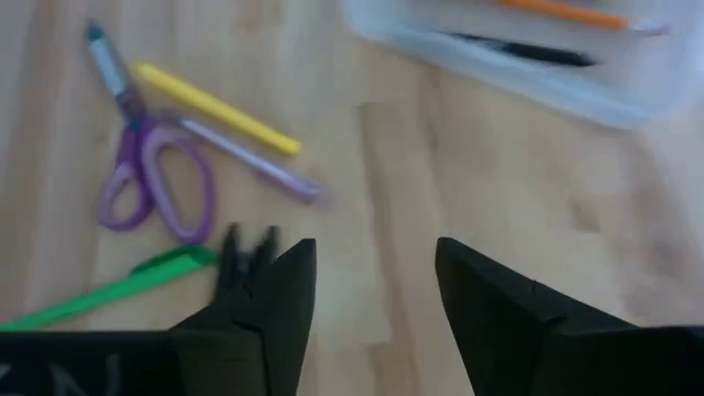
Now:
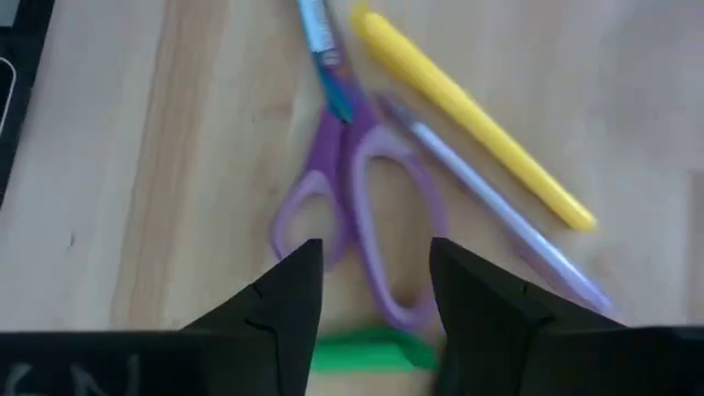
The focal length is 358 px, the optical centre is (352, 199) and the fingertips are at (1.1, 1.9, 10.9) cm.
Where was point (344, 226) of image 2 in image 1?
[143, 192]
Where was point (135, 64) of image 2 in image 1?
out of view
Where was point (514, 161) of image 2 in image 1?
[243, 125]
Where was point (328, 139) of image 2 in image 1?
[128, 143]
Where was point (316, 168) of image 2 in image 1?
[122, 161]
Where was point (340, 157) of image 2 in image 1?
[135, 150]
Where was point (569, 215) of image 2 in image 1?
[285, 146]
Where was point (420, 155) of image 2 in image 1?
[191, 139]
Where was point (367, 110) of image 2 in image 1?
[149, 119]
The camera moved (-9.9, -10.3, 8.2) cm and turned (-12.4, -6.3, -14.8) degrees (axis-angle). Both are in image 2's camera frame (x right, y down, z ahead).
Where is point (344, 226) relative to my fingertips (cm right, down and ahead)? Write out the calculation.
Same point in image 1: (143, 192)
Lens distortion: small
Without the rotation = (143, 192) rotated by (12.4, 6.3, 14.8) degrees = (203, 68)
Shift in y = 68 - 226 = -158 px
Pixels from centre = 68 - 199 = -131 px
Depth = (focal length * move down - pixels from centre * move ahead) / shift = (358 * (-10.3) - (-131) * 8.2) / (-158) = (-3687.4 - (-1074.2)) / (-158) = -2613.2 / (-158) = 16.5 cm
Right of the camera = (x - centre x) * depth / focal length = (344 - 352) * 16.5 / 358 = -0.4 cm
Down from the camera = (y - centre y) * depth / focal length = (226 - 199) * 16.5 / 358 = 1.2 cm
Offset = (right, down, depth) - fingertips = (-0.4, 1.2, 16.5) - (1.1, 1.9, 10.9) = (-1.5, -0.7, 5.6) cm
Would closing now pinch that exact spot? no
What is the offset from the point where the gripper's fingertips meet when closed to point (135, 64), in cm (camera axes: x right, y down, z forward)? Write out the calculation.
Same point in image 1: out of view, so can't triangulate
Depth by eye ~ 19.0 cm
Right of the camera ~ -11.6 cm
Down from the camera ~ -7.3 cm
Offset = (right, down, depth) - fingertips = (-11.6, -7.3, 19.0) - (1.1, 1.9, 10.9) = (-12.7, -9.2, 8.1) cm
Would closing now pinch that exact spot? no
